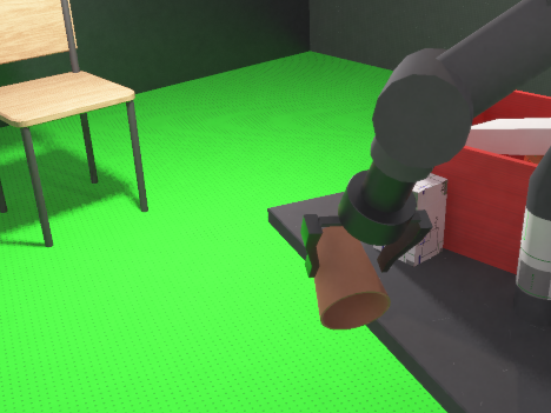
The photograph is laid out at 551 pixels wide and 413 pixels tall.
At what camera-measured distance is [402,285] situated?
1010mm

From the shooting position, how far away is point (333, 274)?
833 mm

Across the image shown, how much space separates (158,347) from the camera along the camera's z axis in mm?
1966

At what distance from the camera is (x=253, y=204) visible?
276.0cm

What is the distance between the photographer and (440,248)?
42.75 inches

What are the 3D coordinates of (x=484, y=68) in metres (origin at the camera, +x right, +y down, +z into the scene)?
(0.185, -0.122, 0.631)

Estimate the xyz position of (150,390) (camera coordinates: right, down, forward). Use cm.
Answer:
(-31.3, 46.0, 180.8)

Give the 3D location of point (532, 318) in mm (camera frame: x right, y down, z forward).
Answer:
(332, 144, 910)

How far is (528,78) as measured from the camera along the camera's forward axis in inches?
25.51

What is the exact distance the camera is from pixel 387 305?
0.847 meters

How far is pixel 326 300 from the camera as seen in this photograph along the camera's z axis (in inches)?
32.38

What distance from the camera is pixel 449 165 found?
1.042 meters
